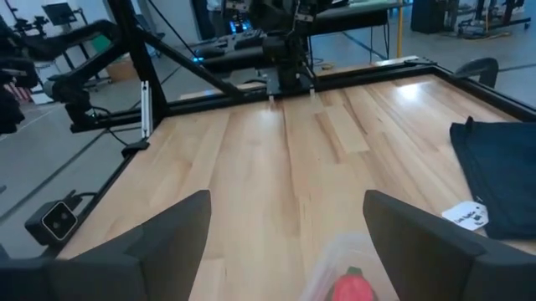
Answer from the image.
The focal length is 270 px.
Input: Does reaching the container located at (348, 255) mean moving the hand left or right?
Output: Right
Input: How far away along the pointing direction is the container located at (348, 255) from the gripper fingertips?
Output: 100 mm
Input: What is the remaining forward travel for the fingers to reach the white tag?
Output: 165 mm
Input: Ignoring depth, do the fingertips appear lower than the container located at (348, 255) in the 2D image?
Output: No
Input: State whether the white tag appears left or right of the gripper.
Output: Right
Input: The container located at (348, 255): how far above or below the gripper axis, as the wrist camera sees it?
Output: Down 117 mm
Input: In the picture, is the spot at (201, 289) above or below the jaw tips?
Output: Below
